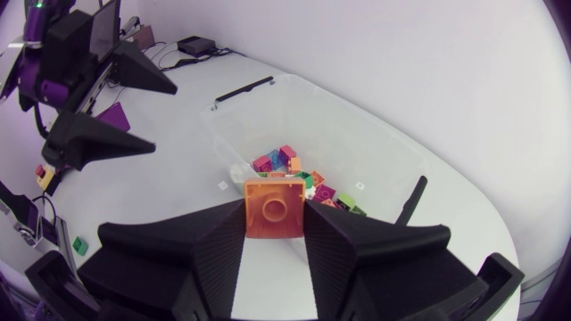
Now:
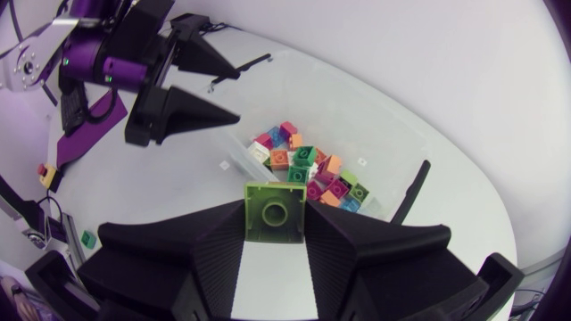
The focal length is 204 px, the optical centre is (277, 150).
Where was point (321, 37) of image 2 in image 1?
[322, 65]
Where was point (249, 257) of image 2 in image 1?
[243, 276]
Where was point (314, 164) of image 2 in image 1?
[312, 187]
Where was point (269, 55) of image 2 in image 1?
[272, 78]
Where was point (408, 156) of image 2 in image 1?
[404, 175]
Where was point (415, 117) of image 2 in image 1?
[412, 142]
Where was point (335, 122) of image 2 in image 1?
[334, 145]
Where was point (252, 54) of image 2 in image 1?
[255, 77]
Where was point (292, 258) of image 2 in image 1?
[287, 278]
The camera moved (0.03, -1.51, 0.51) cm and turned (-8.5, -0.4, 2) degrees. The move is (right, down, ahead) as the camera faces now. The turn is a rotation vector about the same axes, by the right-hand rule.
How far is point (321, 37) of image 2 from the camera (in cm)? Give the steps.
In image 1: (322, 65)
Lens distortion: too large to triangulate
Estimated depth: about 56.3 cm
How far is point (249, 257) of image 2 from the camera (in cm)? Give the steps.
In image 1: (243, 276)
Lens distortion: too large to triangulate
Estimated depth: about 29.7 cm
